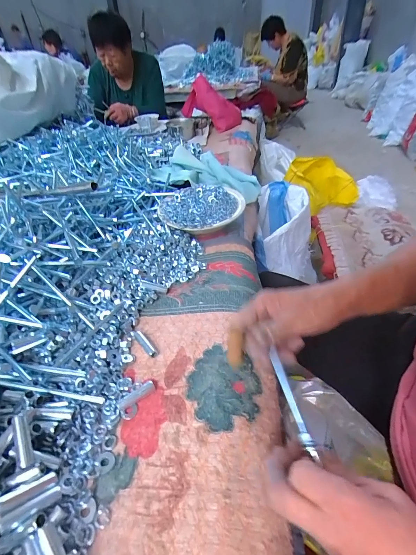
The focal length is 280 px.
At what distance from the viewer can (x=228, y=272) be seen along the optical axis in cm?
44.4

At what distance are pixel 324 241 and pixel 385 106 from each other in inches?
79.80

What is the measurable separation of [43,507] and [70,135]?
0.739m

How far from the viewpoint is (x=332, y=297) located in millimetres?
293

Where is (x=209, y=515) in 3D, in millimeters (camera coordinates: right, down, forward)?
(1, 191, 224)

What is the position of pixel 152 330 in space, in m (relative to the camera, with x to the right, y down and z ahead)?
(-0.076, 0.072, 0.381)

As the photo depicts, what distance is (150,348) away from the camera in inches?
13.61

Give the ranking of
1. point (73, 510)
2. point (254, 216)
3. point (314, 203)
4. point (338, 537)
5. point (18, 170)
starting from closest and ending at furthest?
point (338, 537) < point (73, 510) < point (254, 216) < point (18, 170) < point (314, 203)

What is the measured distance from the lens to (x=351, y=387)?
451 millimetres

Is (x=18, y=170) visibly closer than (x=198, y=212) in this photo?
No

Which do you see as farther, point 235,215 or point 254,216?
point 254,216

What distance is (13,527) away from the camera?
0.696ft

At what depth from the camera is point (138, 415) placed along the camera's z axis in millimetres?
297

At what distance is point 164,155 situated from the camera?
84.1cm

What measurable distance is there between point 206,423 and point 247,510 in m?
0.076

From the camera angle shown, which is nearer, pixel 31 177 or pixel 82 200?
pixel 82 200

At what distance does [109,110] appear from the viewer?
125.4cm

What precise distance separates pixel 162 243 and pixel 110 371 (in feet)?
0.785

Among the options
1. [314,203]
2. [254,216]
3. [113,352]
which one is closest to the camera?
[113,352]

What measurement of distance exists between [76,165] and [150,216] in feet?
0.811

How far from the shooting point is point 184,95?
7.738 ft

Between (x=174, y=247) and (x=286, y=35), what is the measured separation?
260.2 cm

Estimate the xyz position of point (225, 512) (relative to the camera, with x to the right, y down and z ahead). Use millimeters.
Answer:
(14, 190, 224)
